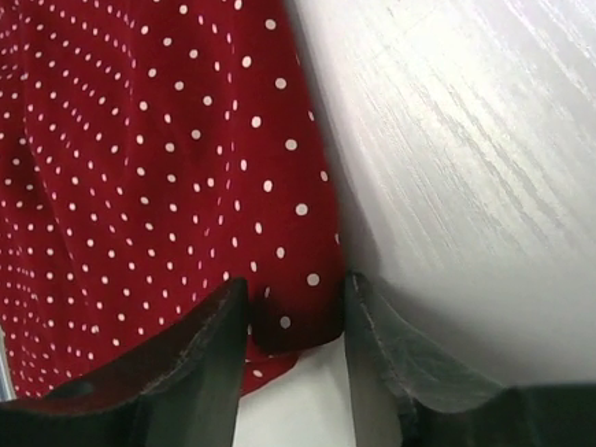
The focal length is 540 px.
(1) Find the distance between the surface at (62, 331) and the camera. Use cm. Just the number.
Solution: 30.7
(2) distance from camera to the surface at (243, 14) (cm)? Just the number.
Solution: 16.5
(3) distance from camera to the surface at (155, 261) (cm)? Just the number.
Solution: 23.8
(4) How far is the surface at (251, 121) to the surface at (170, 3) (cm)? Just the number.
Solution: 7.8
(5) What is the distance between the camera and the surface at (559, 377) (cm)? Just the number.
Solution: 11.8
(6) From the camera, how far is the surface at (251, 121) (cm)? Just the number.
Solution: 16.4
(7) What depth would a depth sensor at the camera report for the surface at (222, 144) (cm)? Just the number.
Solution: 19.7
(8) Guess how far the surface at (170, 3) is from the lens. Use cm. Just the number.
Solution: 20.8
